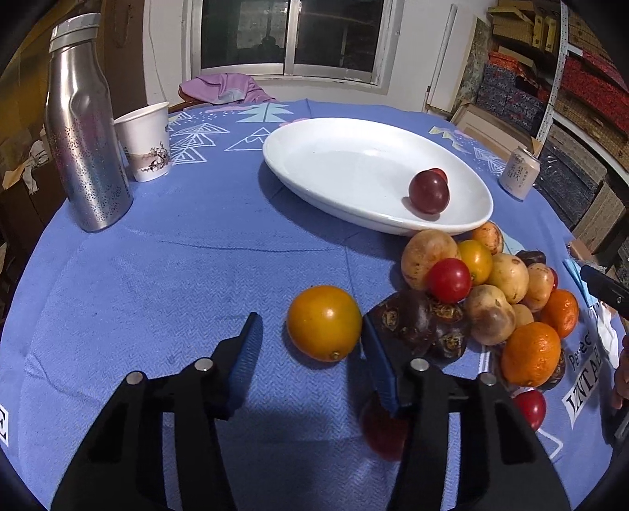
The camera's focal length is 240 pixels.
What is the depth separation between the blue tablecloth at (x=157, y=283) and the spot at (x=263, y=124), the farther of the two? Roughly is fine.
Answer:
From the viewpoint, the spot at (x=263, y=124) is farther than the blue tablecloth at (x=157, y=283) by approximately 21 cm.
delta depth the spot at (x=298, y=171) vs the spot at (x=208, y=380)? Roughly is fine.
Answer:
The spot at (x=298, y=171) sits deeper in the scene than the spot at (x=208, y=380), by 17 cm.
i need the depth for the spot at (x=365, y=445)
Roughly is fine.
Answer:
From where the picture was taken, the spot at (x=365, y=445) is about 9 cm away.
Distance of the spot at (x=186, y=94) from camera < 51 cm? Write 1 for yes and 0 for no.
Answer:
0
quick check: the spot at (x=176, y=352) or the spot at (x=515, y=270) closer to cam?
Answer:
In the comparison between the spot at (x=176, y=352) and the spot at (x=515, y=270), the closer to the camera is the spot at (x=176, y=352).
